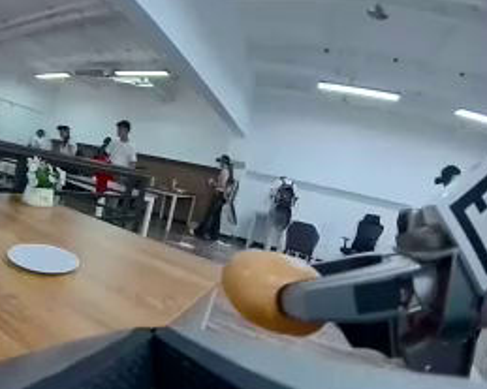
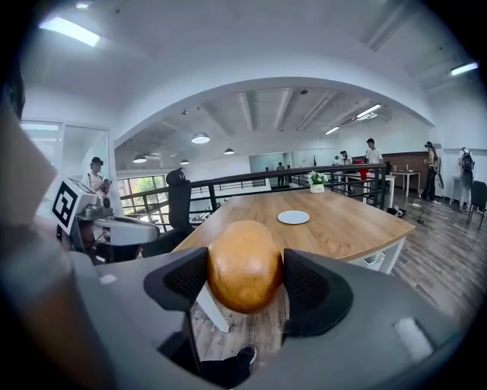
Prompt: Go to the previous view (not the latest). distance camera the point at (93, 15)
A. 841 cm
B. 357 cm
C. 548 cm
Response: B

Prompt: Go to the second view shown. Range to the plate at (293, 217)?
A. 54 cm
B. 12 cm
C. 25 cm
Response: A

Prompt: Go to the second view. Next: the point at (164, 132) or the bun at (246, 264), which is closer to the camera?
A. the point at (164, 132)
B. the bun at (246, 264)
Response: B

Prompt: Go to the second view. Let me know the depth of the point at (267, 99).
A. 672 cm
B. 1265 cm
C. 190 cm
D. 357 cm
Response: D

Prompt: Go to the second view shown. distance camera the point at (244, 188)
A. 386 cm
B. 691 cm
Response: B

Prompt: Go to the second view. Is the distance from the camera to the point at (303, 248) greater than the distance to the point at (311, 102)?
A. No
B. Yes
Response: A

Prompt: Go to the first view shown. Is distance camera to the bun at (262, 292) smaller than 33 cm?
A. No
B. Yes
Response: B

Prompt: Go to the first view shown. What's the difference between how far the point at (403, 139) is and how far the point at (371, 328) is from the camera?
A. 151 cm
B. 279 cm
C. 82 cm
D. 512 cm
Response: D

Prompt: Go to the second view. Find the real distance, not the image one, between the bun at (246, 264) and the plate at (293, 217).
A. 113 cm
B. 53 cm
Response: B

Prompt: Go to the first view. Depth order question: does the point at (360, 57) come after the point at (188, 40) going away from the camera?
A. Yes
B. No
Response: A

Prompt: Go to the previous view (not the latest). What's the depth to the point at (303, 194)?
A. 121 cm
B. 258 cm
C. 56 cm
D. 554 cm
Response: D

